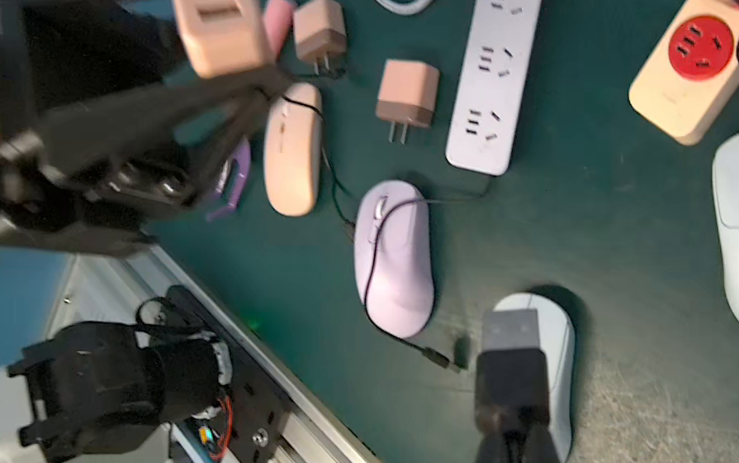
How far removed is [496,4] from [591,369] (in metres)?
0.240

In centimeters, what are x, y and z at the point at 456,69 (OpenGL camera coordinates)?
(7.1, 12.1, -43.2)

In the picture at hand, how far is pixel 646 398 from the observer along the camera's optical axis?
327 mm

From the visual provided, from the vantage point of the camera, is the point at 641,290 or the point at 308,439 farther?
the point at 308,439

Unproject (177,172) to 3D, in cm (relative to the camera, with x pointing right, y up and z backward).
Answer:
(-7.0, 2.3, -23.6)

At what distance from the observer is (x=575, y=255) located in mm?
360

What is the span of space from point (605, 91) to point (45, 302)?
78.1cm

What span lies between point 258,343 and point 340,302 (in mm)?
109

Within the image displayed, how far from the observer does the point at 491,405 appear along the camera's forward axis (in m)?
0.089

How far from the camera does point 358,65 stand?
0.503m

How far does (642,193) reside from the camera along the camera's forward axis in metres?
0.330

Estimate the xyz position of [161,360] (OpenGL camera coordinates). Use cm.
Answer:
(-16.2, -9.5, -53.3)

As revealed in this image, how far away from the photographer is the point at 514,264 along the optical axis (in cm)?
39.1

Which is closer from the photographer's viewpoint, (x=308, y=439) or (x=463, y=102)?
(x=463, y=102)

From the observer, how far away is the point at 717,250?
29.9 centimetres

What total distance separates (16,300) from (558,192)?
73.6 centimetres

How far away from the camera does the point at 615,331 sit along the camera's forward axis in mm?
340

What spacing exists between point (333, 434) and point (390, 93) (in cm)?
26.5

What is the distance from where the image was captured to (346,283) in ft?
1.639

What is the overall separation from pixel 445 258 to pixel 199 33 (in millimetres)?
282

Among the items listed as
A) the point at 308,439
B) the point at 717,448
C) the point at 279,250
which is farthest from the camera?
the point at 279,250

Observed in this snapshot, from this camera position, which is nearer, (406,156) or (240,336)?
(406,156)

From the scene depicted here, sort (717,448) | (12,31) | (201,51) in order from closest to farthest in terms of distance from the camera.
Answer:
(201,51), (12,31), (717,448)
